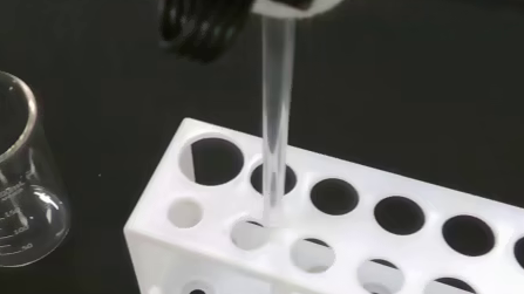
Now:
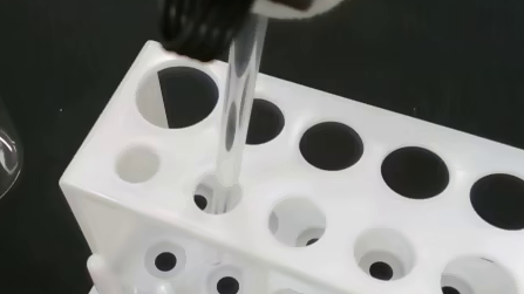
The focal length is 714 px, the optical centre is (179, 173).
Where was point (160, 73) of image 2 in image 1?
[193, 144]
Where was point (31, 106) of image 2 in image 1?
[74, 171]
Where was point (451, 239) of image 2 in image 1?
[430, 264]
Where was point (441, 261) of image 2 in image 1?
[423, 281]
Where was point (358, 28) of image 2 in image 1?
[344, 103]
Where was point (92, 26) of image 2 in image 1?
[121, 104]
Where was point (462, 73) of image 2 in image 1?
[431, 138]
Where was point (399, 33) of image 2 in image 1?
[377, 106]
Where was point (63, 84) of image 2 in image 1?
[101, 153]
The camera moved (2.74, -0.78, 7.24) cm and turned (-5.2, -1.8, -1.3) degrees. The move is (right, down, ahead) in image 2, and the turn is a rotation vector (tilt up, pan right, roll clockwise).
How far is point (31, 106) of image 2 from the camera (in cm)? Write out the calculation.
In image 1: (74, 171)
Lens distortion: small
With the camera's turn undone = (74, 171) rotated by (5.2, 1.8, 1.3) degrees = (97, 104)
Disparity in x = 97 − 31 = 66 px
Pixels from centre = 97 − 179 = -82 px
Depth = (focal length × move right − pixels from centre × move ahead) / disparity = (714 × 2.74 − (-82) × 7.24) / 66 = (1956.36 − (-593.68)) / 66 = 2550.04 / 66 = 38.6 cm
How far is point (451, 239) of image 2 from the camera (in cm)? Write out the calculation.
In image 1: (430, 264)
Lens distortion: small
With the camera's turn undone = (430, 264) rotated by (5.2, 1.8, 1.3) degrees = (452, 205)
Disparity in y = 205 − 239 = -34 px
Pixels from centre = 205 − 173 = 32 px
Depth = (focal length × move down − pixels from centre × move ahead) / disparity = (714 × (-0.78) − 32 × 7.24) / (-34) = (-556.92 − 231.68) / (-34) = -788.6 / (-34) = 23.2 cm
